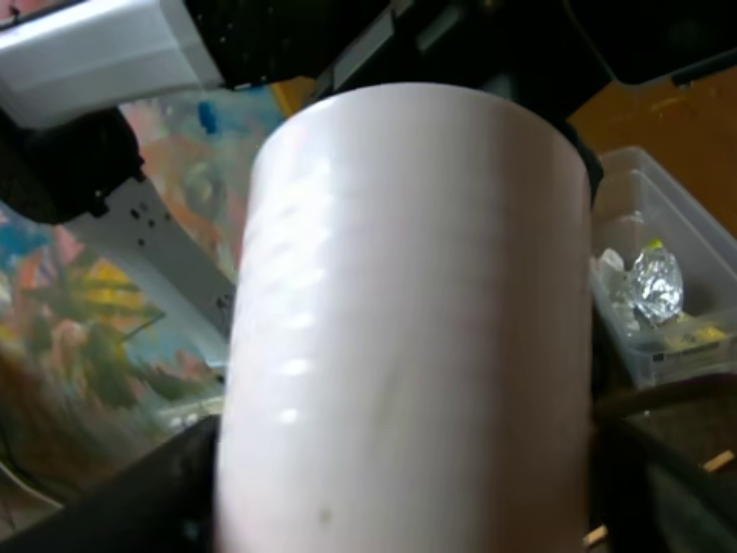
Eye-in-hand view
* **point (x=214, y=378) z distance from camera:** 1460mm
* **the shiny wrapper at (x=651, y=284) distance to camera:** 518mm
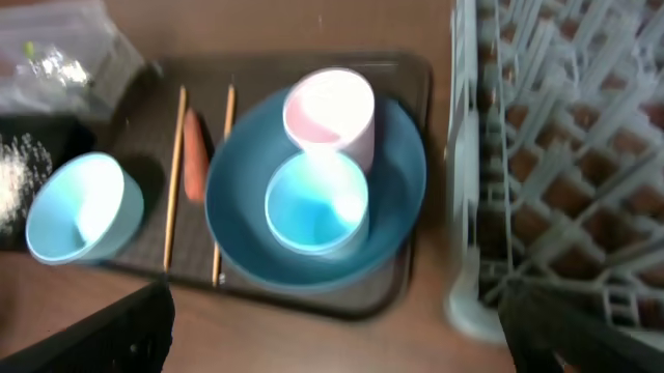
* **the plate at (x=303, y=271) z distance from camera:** 293mm
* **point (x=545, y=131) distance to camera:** 299mm
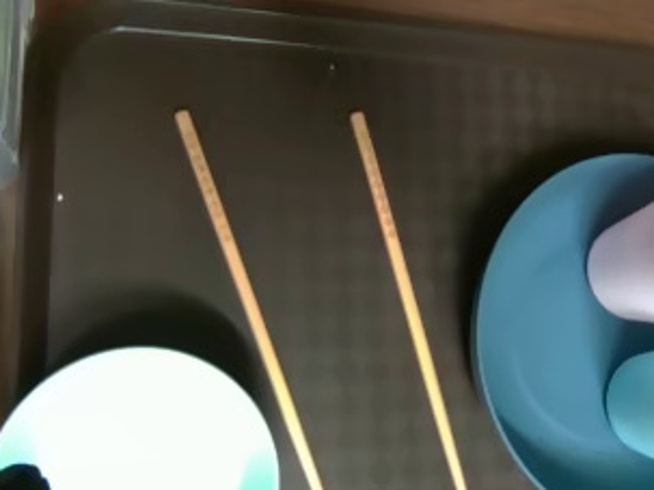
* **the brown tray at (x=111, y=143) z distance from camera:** 361mm
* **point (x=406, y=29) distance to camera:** 405mm
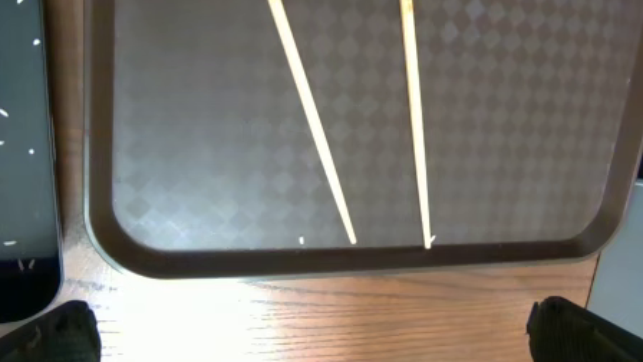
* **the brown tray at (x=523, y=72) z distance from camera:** 339mm
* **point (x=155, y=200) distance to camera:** 278mm
